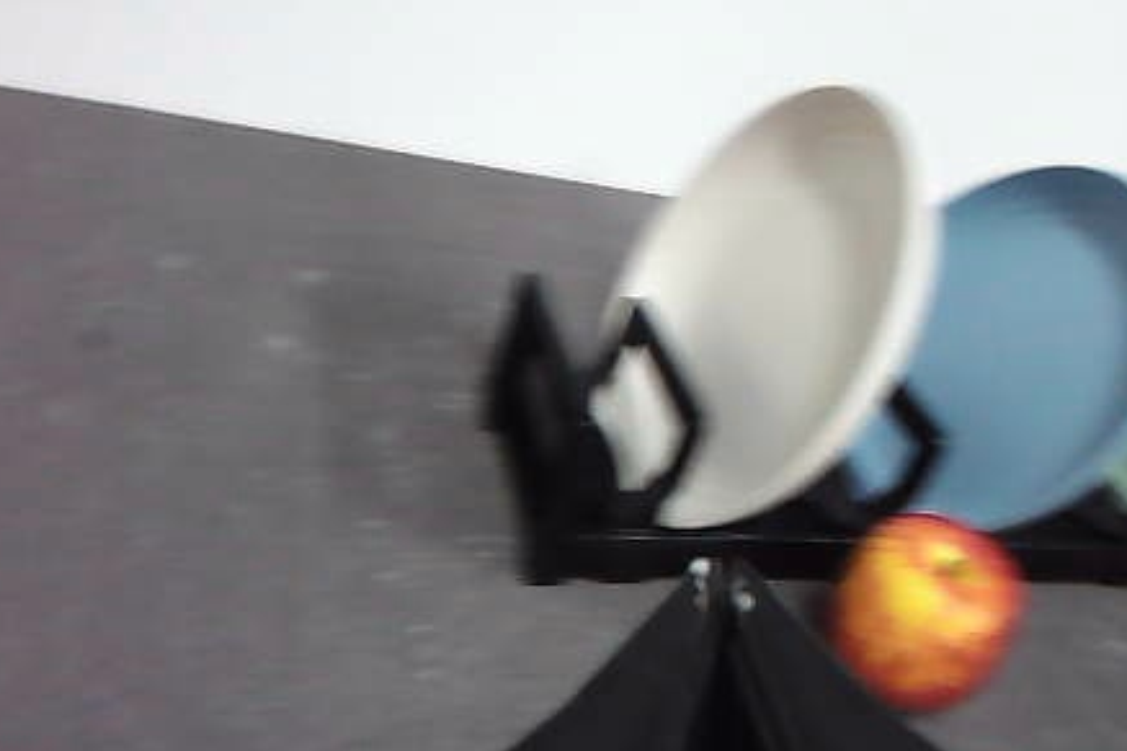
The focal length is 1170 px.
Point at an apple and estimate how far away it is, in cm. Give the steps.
Position in the image: (927, 597)
Endpoints: (845, 573), (1001, 652)
Size in the image = sqrt((1001 - 845)^2 + (652 - 573)^2) = 175 px
Actual size ≈ 6.6 cm
Distance from the camera = focal length * actual size / size in the image = 1170 * 6.6 / 175 = 44.1 cm
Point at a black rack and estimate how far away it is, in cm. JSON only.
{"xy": [589, 530], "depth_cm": 47.5}
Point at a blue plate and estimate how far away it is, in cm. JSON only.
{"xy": [1058, 331], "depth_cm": 56.0}
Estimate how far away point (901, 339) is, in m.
0.42
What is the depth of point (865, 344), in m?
0.46
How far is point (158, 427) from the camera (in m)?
0.48
